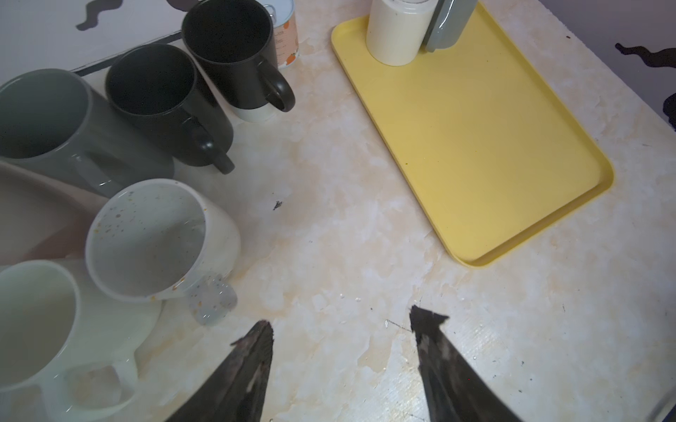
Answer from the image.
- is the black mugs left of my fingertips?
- Yes
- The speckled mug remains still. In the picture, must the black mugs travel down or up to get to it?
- Down
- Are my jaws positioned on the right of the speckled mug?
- Yes
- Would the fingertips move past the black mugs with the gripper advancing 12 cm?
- No
